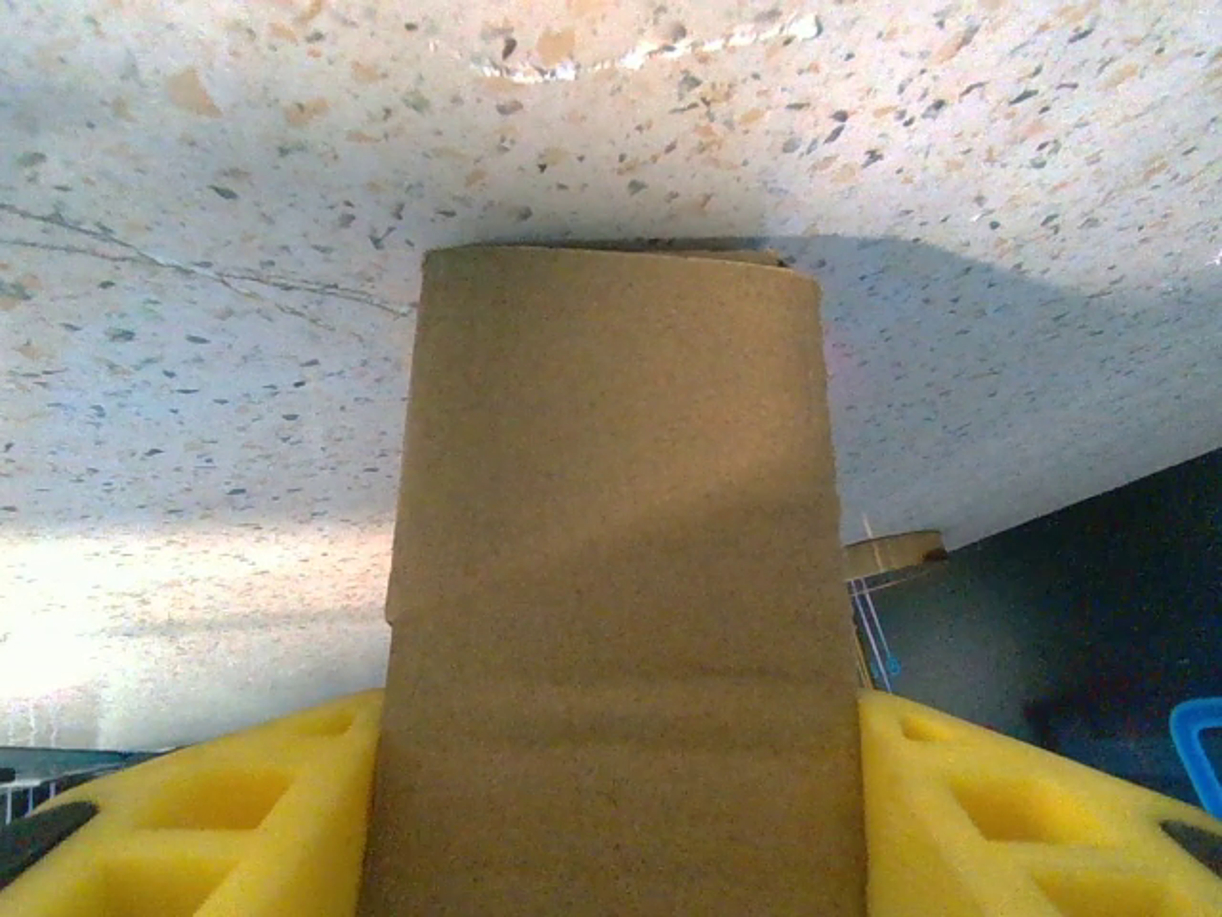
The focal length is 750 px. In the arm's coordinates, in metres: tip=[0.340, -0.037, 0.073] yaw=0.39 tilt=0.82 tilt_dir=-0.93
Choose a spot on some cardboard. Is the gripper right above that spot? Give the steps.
Cardboard: pixel (611, 610)
Spot straight below the gripper: (509, 288)
Gap right in the image: about 0.003 m
Gap up in the image: about 0.017 m (measured in the arm's xy plane; from this camera angle, the point appears below the landing spot)
Image right, in the arm's axes = (cos(yaw), sin(yaw)) = (cos(0.39), sin(0.39)) = (0.925, 0.380)
Image up, in the arm's axes = (-sin(yaw), cos(yaw)) = (-0.380, 0.925)
Move = gap right * image right + gap up * image up = 0.003 * (0.925, 0.380) + 0.017 * (-0.380, 0.925) = (-0.004, 0.017) m
Goal = tip + move = (0.340, -0.037) + (-0.004, 0.017) = (0.336, -0.020) m
Distance to move = sqrt((-0.004)^2 + 0.017^2) = 0.017 m
Lined up (within 0.02 m)? 0.017 < 0.02, so yes
